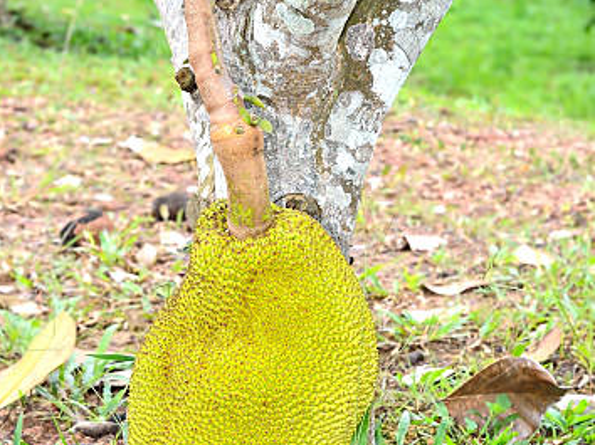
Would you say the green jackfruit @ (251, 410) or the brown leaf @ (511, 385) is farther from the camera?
The brown leaf.
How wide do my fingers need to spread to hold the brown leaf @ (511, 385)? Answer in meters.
0.1 m.
